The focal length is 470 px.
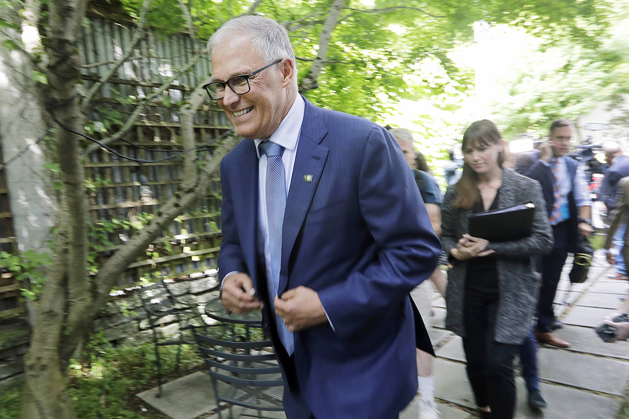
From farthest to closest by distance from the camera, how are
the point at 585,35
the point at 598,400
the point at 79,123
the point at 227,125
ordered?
the point at 227,125, the point at 585,35, the point at 598,400, the point at 79,123

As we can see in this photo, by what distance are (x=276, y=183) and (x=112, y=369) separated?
398 cm

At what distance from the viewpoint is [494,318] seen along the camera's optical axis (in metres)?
2.86

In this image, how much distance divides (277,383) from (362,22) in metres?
4.41

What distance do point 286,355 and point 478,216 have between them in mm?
1618

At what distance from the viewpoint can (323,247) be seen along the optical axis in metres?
1.52

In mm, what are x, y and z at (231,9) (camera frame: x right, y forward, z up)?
(-868, 4945, 2098)

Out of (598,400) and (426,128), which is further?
(426,128)

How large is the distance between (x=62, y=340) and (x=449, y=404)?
299 centimetres

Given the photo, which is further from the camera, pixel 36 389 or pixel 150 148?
pixel 150 148

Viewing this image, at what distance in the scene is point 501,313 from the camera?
2.80 m

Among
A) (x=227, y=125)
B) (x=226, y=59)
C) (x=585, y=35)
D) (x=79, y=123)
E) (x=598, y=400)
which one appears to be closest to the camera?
(x=226, y=59)

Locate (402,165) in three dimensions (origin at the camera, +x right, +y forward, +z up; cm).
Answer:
(29, 154, 14)

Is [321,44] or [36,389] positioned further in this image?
[321,44]

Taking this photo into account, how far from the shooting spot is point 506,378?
2723 mm

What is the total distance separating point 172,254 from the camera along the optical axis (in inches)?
242

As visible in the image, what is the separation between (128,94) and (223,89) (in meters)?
4.56

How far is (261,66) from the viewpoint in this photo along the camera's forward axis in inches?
61.7

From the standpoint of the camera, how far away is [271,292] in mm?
1730

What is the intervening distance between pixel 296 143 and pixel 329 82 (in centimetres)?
441

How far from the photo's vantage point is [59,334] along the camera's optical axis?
3242mm

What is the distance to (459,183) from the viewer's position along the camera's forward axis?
3.19 meters

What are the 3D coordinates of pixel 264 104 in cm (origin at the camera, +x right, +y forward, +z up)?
(-17, 159, 36)
